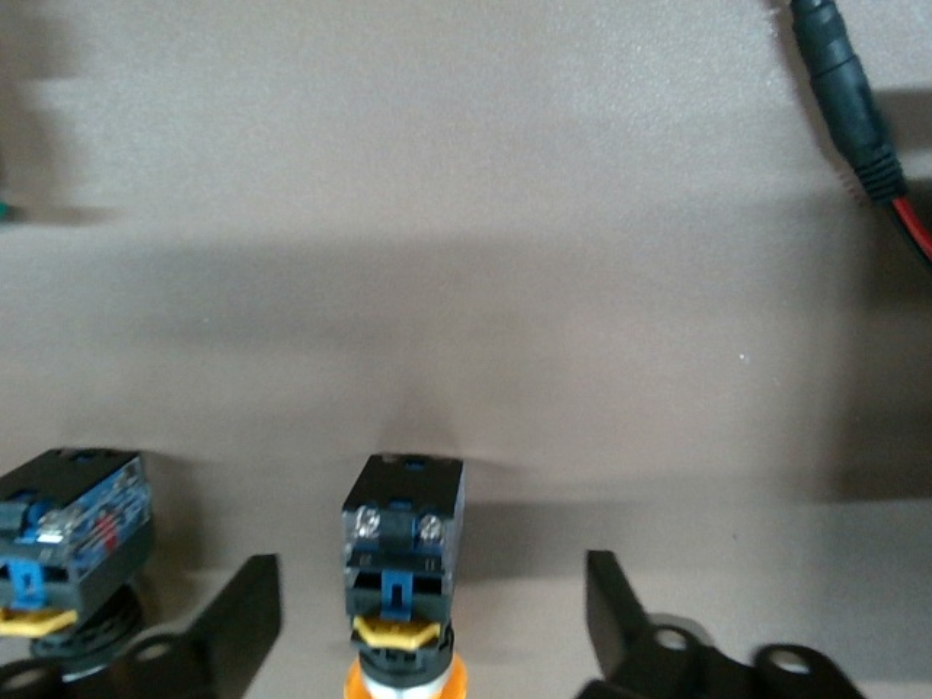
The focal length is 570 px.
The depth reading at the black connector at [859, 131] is 138 mm.
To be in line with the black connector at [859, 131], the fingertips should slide 106 mm right.
